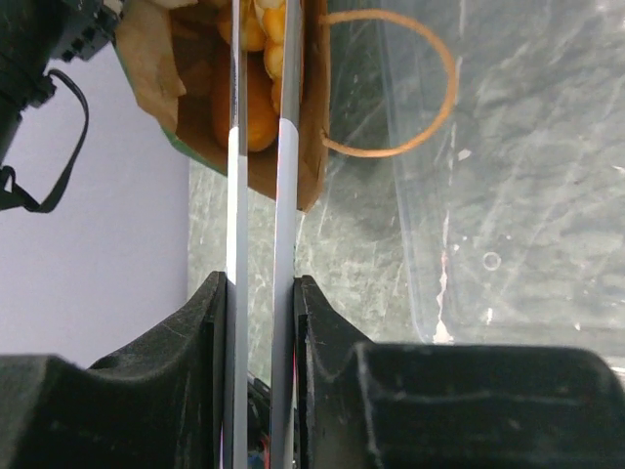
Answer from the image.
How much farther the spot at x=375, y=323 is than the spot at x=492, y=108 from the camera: eighty-five millimetres.
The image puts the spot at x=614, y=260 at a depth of two hundred fifteen millimetres.
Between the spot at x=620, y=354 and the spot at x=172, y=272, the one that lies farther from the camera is the spot at x=172, y=272.
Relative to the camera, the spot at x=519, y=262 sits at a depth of two hundred fifty-two millimetres.
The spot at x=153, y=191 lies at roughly six hundred eighty-three millimetres from the camera.
